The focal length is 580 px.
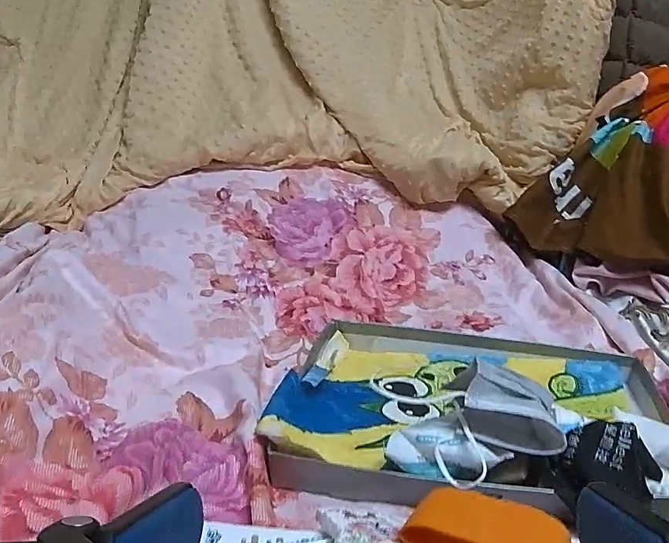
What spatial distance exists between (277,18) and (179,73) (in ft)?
0.712

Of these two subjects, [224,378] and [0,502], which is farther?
[224,378]

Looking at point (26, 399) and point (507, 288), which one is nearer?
point (26, 399)

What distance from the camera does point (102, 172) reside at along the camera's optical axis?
31.68 inches

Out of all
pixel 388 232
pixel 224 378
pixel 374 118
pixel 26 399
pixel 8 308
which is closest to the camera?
pixel 26 399

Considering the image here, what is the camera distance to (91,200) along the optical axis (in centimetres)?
77.7

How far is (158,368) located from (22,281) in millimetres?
157

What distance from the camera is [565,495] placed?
0.371 meters

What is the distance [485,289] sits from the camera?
0.769 meters

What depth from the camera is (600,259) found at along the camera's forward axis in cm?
75.0

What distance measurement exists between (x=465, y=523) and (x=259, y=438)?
189 mm

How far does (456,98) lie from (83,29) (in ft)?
2.309

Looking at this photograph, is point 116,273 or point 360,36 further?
point 360,36

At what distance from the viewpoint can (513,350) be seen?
2.026 feet

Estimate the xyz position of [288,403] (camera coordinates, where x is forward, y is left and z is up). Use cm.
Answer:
(48.1, 3.9, -11.0)

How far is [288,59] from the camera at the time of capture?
973mm

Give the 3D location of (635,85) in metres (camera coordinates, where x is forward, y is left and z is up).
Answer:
(0.825, -0.477, 0.320)

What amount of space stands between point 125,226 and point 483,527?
2.025ft

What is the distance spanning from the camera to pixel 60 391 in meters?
0.399

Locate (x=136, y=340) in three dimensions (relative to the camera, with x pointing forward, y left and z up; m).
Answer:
(0.557, 0.199, -0.065)

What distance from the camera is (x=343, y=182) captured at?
2.872ft

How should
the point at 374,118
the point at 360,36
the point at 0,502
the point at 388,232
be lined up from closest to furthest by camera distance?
the point at 0,502 → the point at 388,232 → the point at 374,118 → the point at 360,36

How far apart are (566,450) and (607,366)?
235mm
